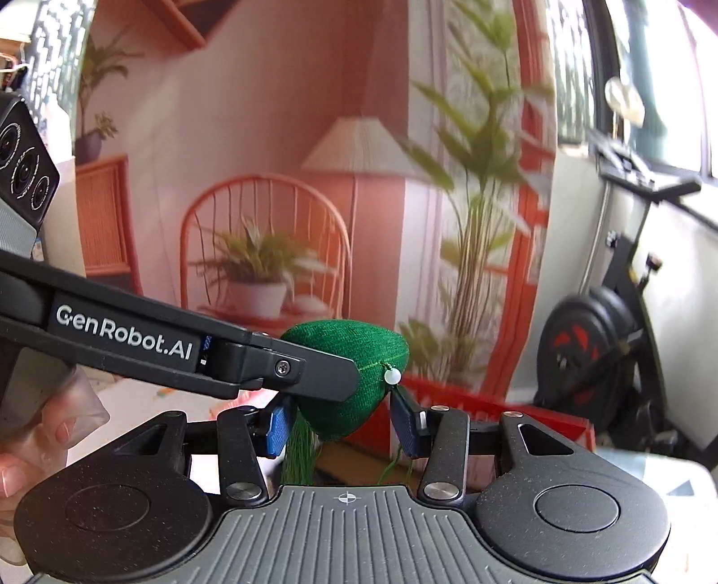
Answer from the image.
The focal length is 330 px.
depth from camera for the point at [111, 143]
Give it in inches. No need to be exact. 24
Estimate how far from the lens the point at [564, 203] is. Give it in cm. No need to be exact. 100
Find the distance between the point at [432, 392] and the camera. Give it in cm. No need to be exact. 31
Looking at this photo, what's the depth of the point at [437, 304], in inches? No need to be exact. 32
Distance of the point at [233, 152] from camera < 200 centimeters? yep
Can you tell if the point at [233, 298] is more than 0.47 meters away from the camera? yep
